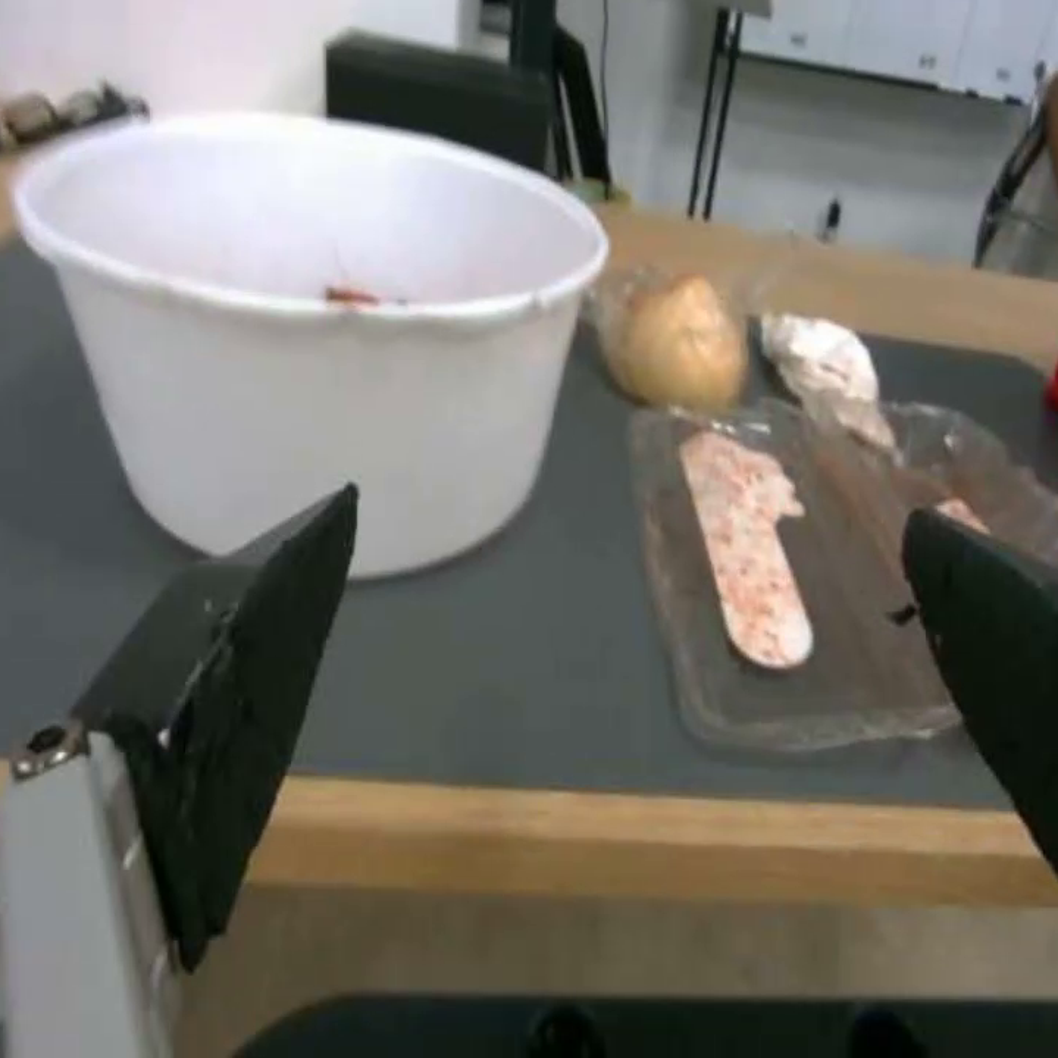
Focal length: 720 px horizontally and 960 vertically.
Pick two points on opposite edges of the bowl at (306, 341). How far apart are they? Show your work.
Physical span ≈ 18.6 cm
Edge pixels: (64, 300), (561, 386)
Apparent span = √((561 − 64)² + (386 − 300)²) = 504 px
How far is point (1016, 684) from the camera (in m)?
0.094
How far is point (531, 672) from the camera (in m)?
0.272
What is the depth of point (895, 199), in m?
2.993
